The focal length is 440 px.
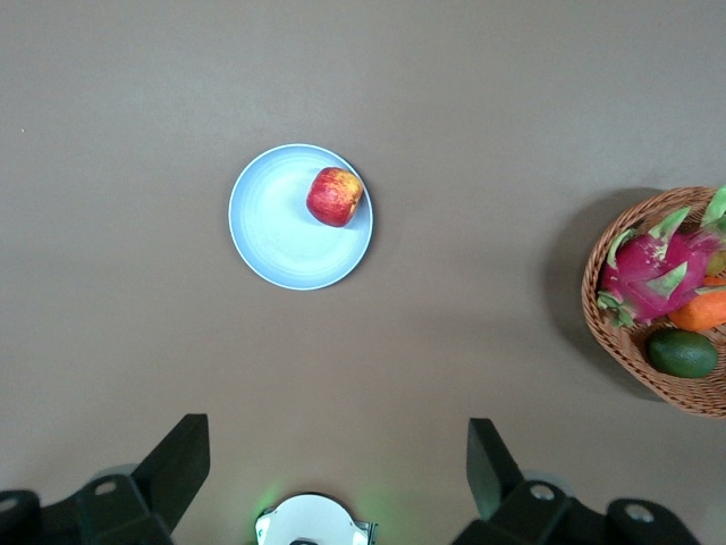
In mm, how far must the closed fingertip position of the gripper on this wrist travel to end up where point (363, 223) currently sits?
460

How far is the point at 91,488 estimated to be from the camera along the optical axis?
4.06 inches

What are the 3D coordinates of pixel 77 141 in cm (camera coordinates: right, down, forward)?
(-41.1, -19.3, 62.0)

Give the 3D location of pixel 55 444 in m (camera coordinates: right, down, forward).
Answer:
(-0.523, 0.281, 0.731)

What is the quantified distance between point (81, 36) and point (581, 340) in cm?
81.7

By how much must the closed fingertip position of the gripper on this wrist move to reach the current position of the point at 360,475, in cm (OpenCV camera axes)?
(0.0, 26.0, 54.9)

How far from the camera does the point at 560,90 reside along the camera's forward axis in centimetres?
56.9

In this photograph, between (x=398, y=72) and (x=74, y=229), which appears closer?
(x=398, y=72)

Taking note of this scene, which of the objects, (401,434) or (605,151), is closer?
(605,151)

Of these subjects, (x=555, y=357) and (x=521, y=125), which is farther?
(x=555, y=357)

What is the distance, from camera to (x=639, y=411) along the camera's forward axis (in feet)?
2.169

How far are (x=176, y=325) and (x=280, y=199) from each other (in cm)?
25.8

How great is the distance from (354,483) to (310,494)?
0.078 m

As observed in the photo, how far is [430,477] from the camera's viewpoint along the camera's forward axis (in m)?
0.706

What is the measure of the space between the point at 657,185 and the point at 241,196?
0.566m

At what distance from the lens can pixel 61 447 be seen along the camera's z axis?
2.403 feet

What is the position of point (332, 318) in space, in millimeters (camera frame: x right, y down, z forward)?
(-50, 61, 656)

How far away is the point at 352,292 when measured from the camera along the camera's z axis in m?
0.646

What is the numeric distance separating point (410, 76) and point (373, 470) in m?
0.594

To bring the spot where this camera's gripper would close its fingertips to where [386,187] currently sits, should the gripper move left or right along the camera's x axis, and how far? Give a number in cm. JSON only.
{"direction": "right", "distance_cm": 3.8}

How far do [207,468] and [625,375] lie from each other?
26.46 inches

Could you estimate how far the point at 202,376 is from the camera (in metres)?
0.690

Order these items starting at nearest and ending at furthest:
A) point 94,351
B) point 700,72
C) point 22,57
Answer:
point 700,72 → point 22,57 → point 94,351

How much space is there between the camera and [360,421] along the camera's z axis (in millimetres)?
691

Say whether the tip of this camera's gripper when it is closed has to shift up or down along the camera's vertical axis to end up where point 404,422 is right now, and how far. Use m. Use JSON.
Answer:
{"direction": "down", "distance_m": 0.166}

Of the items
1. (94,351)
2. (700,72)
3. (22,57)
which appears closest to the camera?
(700,72)

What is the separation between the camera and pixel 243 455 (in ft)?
2.354
